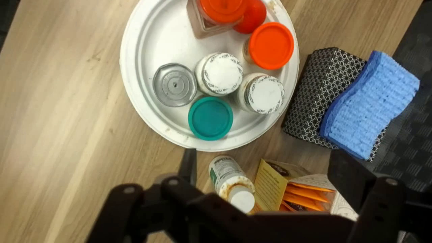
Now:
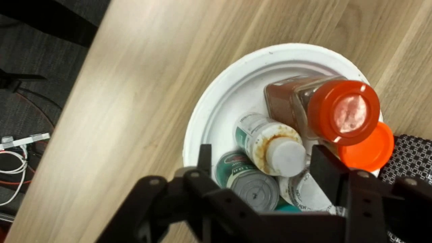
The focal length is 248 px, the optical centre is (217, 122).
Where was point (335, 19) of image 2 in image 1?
out of view
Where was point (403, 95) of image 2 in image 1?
[316, 19]
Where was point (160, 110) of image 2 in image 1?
[100, 27]
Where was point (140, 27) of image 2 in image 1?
out of view
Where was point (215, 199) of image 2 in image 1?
on the gripper
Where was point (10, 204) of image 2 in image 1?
out of view
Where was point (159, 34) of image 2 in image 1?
out of view
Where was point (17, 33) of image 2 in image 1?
out of view
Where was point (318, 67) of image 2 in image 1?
out of view
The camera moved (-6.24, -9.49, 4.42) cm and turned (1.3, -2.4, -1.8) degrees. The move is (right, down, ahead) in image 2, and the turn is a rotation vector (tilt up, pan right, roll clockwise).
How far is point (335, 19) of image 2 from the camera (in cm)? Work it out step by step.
In image 1: out of view, so can't triangulate
Depth by eye ≈ 25.8 cm
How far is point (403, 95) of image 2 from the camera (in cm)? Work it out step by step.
In image 1: (316, 19)
Lens distortion: small
With the camera's turn undone = (316, 19) rotated by (-1.3, 2.4, 1.8) degrees = (330, 27)
Parallax in x = 330 − 403 = -73 px
Pixels from centre = 330 − 217 = 113 px
Depth = (focal length × move right − pixels from centre × move ahead) / parallax = (248 × (-6.24) − 113 × 4.42) / (-73) = (-1547.52 − 499.46) / (-73) = -2046.98 / (-73) = 28.0 cm
